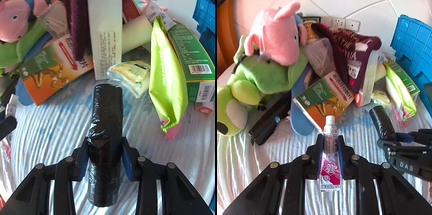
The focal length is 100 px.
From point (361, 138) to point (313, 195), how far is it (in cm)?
13.8

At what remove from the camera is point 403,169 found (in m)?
0.08

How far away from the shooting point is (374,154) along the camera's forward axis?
16.1 cm

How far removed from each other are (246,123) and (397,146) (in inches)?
11.57

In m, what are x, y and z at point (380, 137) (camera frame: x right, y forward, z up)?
(0.105, 0.163, -0.055)

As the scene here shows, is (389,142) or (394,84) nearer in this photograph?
(389,142)

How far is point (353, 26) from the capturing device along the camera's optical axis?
45.5 centimetres

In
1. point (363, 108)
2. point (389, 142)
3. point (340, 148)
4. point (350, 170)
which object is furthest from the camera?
point (363, 108)

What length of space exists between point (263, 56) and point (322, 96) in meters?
0.13

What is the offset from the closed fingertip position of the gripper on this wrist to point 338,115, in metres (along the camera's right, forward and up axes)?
(0.023, 0.069, 0.024)

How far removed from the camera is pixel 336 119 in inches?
7.64

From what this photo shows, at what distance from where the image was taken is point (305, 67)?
19.5 centimetres

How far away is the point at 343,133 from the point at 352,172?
0.13 meters

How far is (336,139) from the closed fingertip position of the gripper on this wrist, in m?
0.02

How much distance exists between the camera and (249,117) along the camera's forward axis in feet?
0.64

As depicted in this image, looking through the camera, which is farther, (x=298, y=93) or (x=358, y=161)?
(x=298, y=93)

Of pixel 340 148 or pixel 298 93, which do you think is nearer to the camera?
pixel 340 148

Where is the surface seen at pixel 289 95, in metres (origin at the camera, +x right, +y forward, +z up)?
(-0.076, 0.214, 0.027)

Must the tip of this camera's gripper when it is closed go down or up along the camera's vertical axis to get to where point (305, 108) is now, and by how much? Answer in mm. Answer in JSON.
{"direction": "up", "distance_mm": 38}

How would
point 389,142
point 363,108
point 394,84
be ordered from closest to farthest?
point 389,142
point 394,84
point 363,108

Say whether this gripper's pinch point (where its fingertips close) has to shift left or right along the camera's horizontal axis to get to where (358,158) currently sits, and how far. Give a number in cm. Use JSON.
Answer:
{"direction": "right", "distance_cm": 2.2}

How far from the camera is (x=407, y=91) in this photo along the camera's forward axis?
0.15 meters

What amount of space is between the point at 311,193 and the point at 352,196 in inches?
2.72

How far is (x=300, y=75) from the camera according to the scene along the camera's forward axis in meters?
0.20

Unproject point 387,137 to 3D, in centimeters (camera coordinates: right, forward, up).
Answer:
(11.3, 15.3, -5.3)

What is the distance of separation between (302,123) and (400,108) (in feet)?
0.69

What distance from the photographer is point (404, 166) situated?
8.4cm
